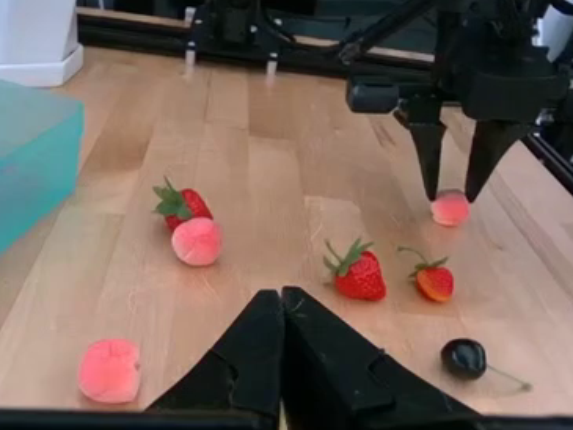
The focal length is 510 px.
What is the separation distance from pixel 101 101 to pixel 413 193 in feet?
1.088

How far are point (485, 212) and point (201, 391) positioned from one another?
460 mm

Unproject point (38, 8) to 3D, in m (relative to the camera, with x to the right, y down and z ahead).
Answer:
(-0.241, -0.201, 0.472)

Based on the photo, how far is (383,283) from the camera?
0.344m

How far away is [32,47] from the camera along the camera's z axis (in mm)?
493

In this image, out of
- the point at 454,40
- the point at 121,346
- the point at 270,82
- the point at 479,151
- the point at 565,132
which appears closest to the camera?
the point at 121,346

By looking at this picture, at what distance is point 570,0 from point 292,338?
36.6 cm

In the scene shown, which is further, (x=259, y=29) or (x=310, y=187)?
(x=259, y=29)

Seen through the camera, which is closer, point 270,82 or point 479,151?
point 479,151

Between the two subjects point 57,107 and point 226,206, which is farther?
point 226,206

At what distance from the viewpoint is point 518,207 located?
499 millimetres

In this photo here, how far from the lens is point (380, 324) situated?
1.093 ft

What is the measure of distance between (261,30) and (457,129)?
0.947 feet

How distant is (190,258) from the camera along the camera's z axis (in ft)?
1.097

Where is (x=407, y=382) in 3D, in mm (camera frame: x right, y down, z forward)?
(15, 21, 67)

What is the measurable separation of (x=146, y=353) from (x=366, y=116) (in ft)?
1.410

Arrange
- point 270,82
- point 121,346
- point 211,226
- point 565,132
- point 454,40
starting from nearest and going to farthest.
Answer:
1. point 121,346
2. point 211,226
3. point 454,40
4. point 270,82
5. point 565,132

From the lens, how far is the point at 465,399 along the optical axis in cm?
29.7

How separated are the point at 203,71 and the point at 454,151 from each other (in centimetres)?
31.9

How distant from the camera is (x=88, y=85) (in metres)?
0.550

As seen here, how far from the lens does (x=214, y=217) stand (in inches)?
15.50

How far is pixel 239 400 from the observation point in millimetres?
60

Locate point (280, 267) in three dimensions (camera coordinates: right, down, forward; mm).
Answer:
(-5, 37, 359)
